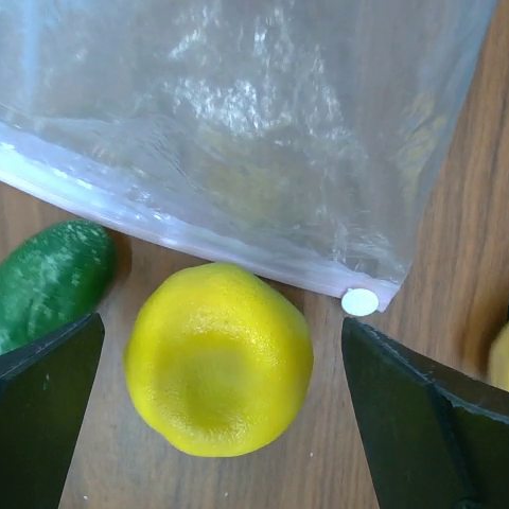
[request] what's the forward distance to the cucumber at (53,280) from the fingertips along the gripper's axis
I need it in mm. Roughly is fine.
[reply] 21 millimeters
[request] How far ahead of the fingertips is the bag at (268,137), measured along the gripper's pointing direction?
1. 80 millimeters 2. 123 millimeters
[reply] 1. 80 millimeters
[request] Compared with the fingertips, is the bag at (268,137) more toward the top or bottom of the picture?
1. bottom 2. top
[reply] 2. top
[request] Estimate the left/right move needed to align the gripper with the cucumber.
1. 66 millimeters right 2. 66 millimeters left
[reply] 2. 66 millimeters left
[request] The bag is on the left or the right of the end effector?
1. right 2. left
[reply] 1. right
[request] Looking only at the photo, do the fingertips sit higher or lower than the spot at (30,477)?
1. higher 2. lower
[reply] 1. higher
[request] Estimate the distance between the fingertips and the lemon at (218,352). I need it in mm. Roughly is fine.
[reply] 13 millimeters
